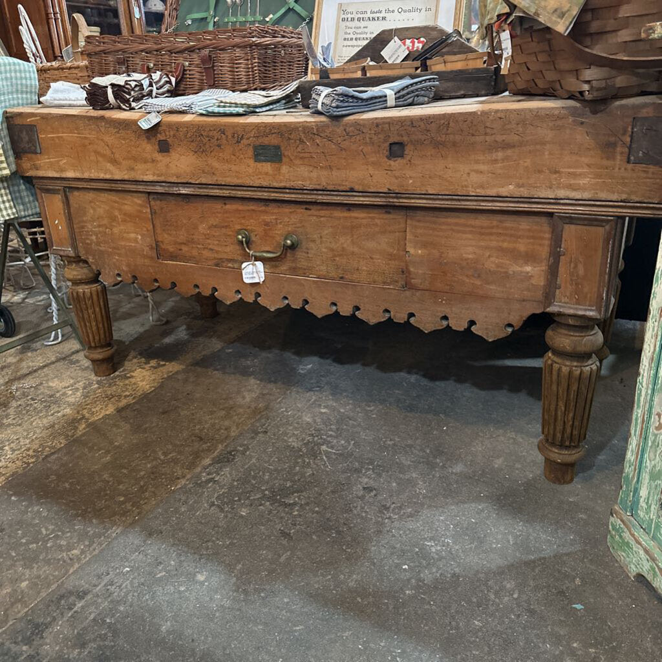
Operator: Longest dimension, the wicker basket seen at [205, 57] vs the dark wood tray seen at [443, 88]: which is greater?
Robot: wicker basket
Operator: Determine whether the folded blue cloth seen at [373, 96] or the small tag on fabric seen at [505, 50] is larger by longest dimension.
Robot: folded blue cloth
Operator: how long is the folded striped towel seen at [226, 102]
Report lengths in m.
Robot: 0.4
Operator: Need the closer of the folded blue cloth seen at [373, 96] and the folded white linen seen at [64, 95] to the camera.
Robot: folded blue cloth
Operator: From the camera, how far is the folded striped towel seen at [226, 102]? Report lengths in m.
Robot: 2.4
